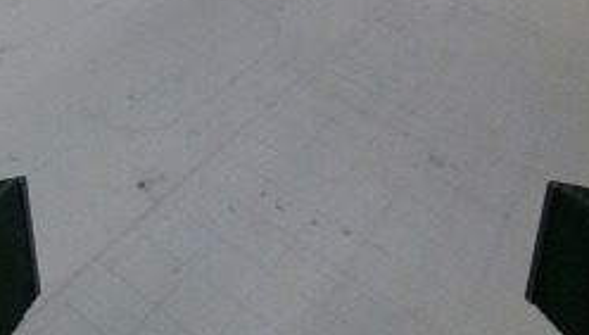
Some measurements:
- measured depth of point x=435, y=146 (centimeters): 28.2
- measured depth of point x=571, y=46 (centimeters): 40.2
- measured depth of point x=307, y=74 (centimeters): 30.1
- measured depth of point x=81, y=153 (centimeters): 21.9
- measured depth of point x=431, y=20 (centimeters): 38.3
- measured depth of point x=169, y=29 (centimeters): 30.2
